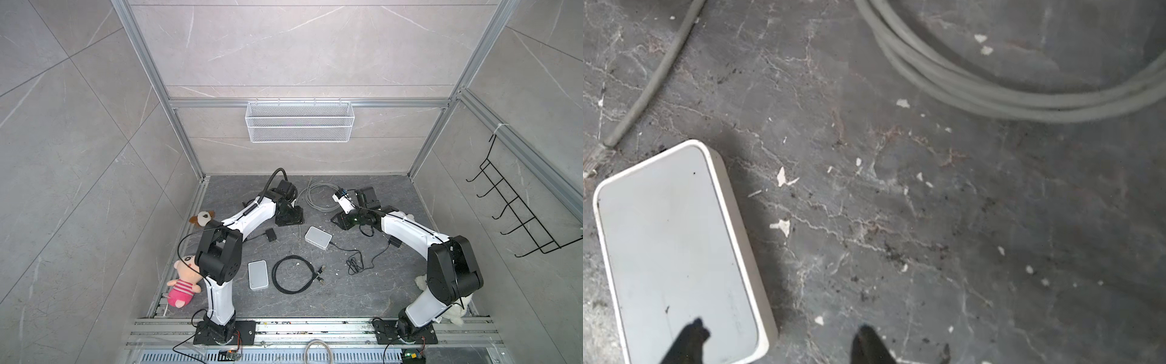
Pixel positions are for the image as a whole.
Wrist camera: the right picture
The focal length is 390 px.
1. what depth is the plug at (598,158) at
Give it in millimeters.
206
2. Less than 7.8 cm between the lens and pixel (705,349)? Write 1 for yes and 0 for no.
0
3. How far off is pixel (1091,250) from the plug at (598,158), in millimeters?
262
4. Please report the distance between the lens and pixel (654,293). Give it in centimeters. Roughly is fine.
18
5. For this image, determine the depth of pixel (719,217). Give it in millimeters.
187
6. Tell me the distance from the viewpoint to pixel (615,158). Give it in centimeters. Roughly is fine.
21
